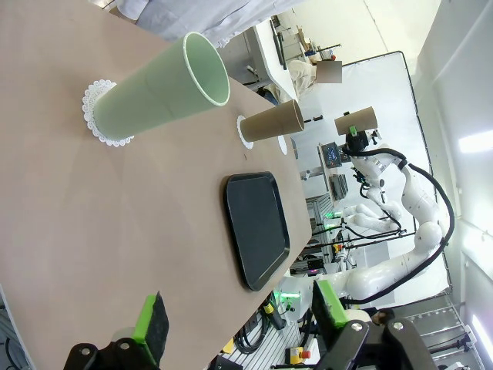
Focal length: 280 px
Input: Does the tan cup at (283, 119) measure less than 34 millimetres from side to side?
Output: no
Input: How long does the tan cup at (283, 119) measure from end to end?
Output: ~164 millimetres
Input: Quick check: how far is the tan cup at (283, 119) from the mint cup at (183, 82)?
Output: ~491 millimetres
Input: What's the range from the camera to the tan cup at (283, 119)?
Output: ~700 millimetres
Input: What depth would a depth sensor at the camera report for the mint cup at (183, 82)?
Output: ~243 millimetres
